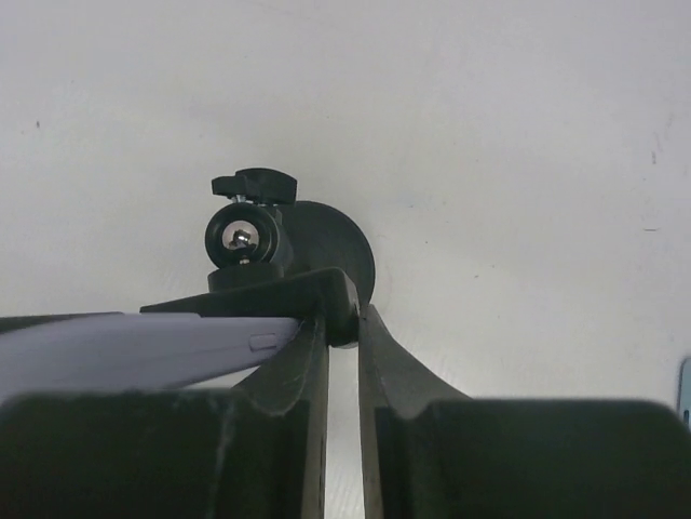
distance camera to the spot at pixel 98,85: 36 centimetres.
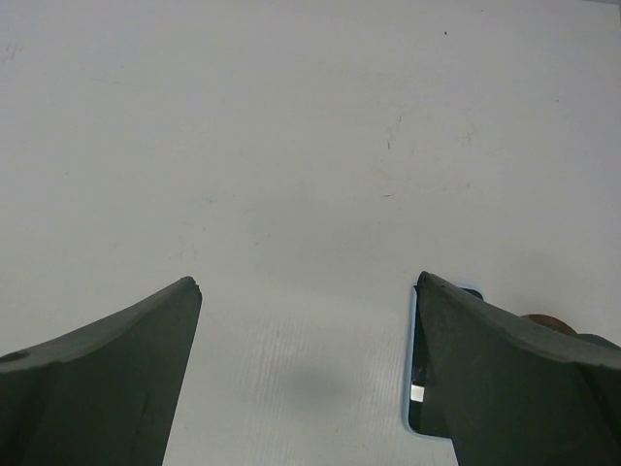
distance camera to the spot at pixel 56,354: 8 centimetres.
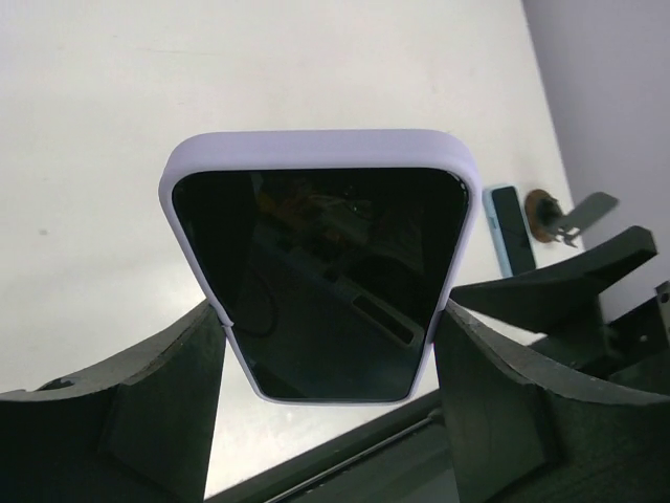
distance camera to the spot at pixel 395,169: 9 centimetres.
